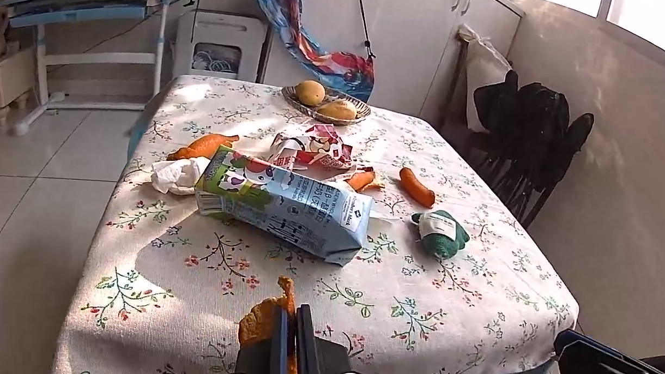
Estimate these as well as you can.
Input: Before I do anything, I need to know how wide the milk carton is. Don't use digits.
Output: Five centimetres.
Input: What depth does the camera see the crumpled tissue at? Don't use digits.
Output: Twenty-seven centimetres.
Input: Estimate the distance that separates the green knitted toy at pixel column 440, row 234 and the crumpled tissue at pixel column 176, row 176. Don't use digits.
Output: Twenty-four centimetres.
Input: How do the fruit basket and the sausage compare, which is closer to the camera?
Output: The sausage.
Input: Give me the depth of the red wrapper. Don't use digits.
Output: Thirty centimetres.
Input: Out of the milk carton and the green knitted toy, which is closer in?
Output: The milk carton.
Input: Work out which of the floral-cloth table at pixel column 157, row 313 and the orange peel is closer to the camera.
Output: The orange peel.
